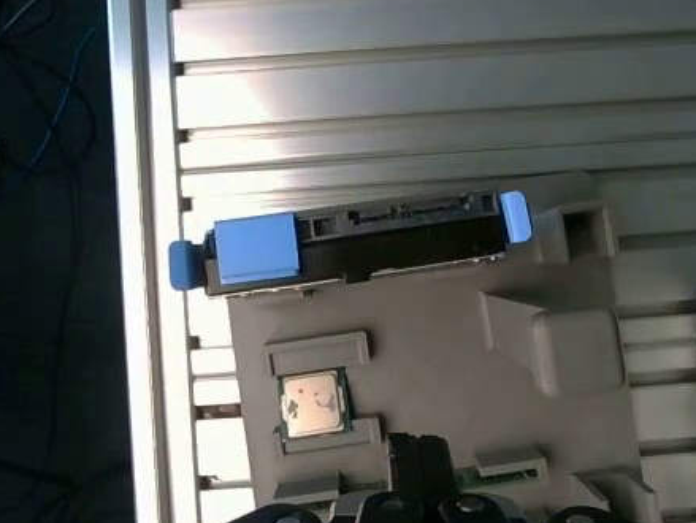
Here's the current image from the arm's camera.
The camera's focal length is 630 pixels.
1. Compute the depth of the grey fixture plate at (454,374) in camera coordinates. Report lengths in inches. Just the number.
13.9
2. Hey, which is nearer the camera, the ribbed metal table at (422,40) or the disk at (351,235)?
disk
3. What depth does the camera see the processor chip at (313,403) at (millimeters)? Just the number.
348
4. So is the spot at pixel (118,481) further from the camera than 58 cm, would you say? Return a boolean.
True
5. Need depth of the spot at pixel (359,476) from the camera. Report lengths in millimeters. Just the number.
355
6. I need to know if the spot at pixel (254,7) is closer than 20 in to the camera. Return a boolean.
True
